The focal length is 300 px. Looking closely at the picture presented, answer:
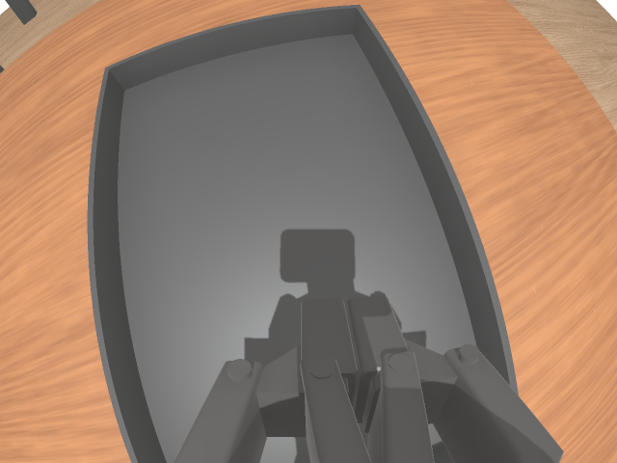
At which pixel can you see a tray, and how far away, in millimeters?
[269, 214], 170 millimeters

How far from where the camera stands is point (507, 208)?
0.175 metres

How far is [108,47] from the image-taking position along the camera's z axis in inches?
8.79

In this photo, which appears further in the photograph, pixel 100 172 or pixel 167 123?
pixel 167 123

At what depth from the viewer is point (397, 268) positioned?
0.531 feet

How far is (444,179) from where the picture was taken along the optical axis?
15.2cm

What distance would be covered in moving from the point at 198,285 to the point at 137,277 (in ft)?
0.135

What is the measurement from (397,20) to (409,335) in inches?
10.37

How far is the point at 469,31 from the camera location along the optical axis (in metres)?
0.225

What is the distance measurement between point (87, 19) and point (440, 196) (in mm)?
449

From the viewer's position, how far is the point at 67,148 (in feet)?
0.625

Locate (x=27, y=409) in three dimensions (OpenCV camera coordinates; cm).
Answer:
(-22.1, 14.0, 13.3)

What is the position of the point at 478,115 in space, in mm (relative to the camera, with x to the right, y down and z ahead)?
(131, -89, 195)

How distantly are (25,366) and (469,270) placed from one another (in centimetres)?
31.6

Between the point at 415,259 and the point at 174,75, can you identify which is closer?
the point at 415,259

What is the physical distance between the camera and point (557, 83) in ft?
0.699

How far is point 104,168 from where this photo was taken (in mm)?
161

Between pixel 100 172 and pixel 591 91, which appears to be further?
pixel 591 91
